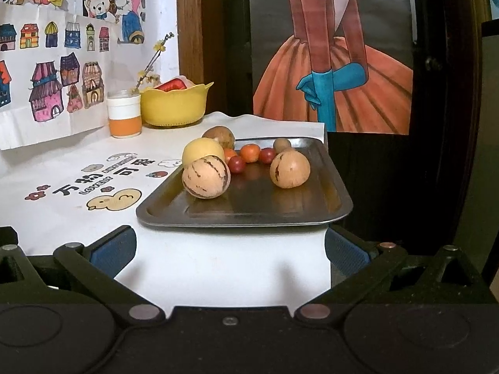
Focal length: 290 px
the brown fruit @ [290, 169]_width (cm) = 4.8
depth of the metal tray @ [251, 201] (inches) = 12.1
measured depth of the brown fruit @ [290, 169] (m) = 0.320
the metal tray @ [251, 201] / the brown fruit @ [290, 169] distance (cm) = 5.7
